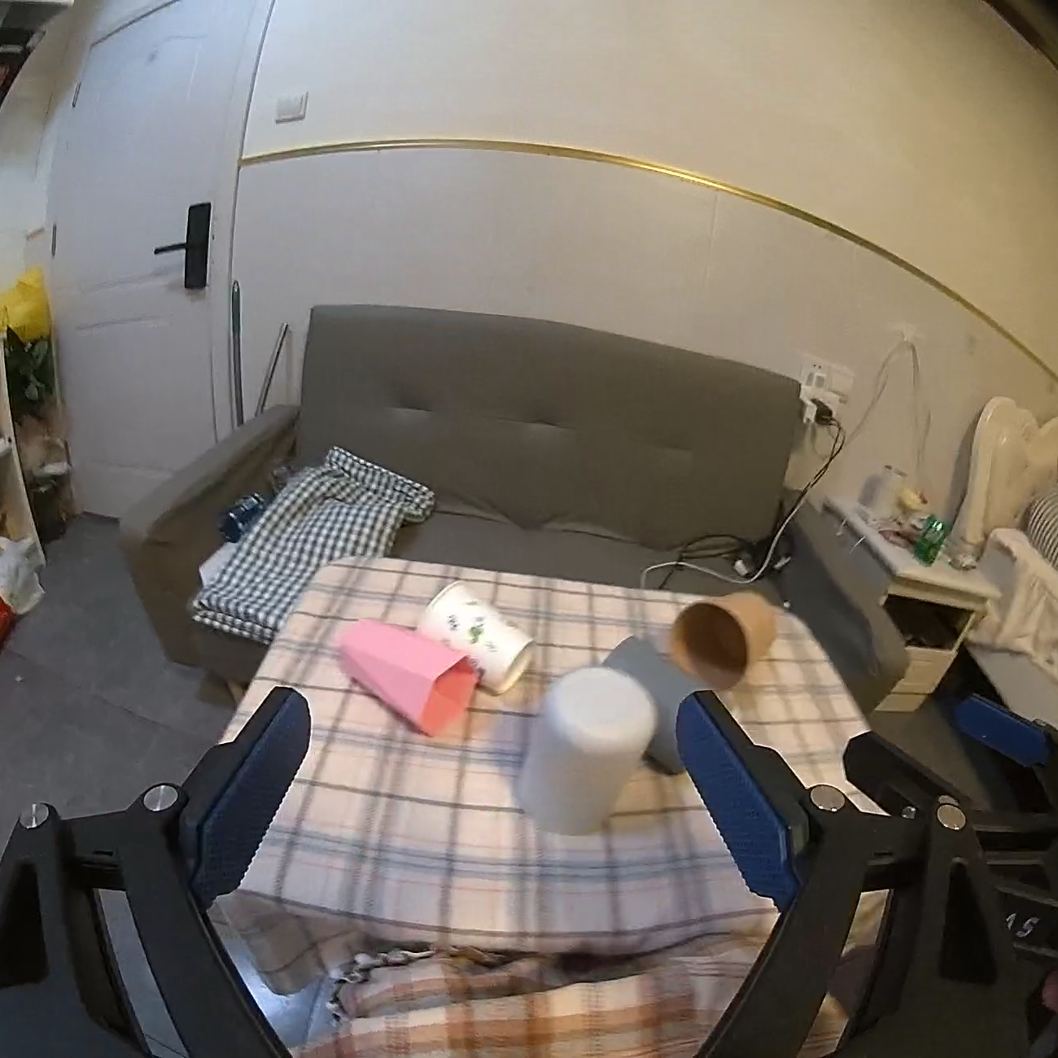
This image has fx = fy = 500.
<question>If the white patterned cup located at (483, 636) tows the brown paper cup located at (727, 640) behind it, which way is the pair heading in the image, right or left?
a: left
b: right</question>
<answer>a</answer>
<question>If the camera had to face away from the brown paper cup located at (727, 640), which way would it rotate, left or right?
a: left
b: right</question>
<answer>a</answer>
